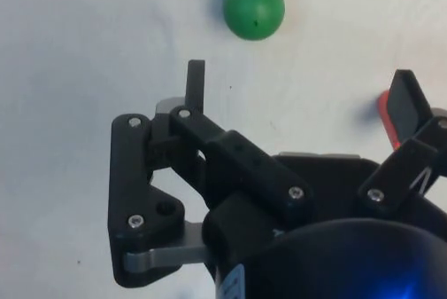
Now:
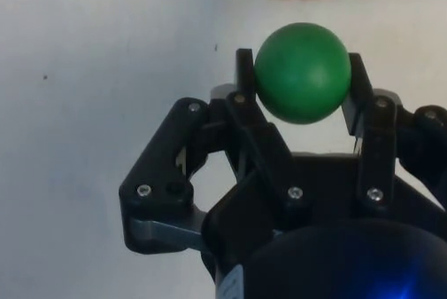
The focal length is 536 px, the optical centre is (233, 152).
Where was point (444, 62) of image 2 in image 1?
out of view
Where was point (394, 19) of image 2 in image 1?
out of view
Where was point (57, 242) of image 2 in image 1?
[126, 61]
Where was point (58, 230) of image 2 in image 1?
[128, 47]
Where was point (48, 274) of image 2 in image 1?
[112, 94]
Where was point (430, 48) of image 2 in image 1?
out of view
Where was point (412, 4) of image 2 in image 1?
out of view
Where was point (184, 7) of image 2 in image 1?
out of view
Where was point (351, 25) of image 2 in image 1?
out of view
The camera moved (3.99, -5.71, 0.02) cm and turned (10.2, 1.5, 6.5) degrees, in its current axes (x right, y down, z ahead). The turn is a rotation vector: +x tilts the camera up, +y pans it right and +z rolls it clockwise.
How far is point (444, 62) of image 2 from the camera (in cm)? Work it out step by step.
In image 1: out of view, so can't triangulate
Depth ≈ 38.8 cm
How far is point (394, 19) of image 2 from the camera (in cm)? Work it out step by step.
In image 1: out of view, so can't triangulate
Depth ≈ 36.7 cm
